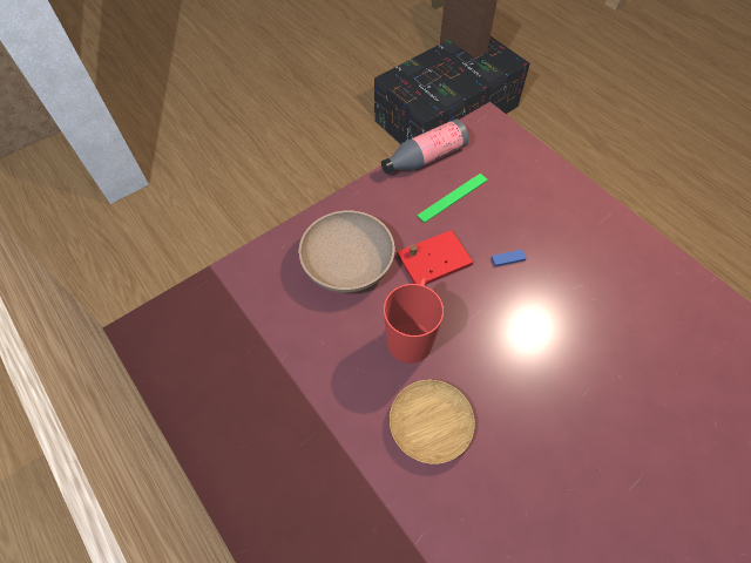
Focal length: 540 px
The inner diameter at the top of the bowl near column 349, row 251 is 16.9 centimetres.
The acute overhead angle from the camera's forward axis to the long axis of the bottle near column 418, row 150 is 60 deg.
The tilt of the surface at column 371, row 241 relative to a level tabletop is 30 deg.
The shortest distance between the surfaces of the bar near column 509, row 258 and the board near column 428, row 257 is 4.0 centimetres.
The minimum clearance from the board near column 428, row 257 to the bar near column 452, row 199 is 4.4 centimetres.
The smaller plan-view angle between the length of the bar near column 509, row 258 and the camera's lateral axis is 13 deg.
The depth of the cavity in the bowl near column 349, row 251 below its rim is 4.4 centimetres.
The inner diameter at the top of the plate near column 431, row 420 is 13.3 centimetres.
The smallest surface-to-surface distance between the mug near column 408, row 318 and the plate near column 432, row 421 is 3.8 centimetres.
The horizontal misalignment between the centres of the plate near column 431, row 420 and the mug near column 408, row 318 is 14.7 centimetres.
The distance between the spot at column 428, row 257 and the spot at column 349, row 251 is 15.5 centimetres.
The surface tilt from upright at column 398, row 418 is 59 deg.
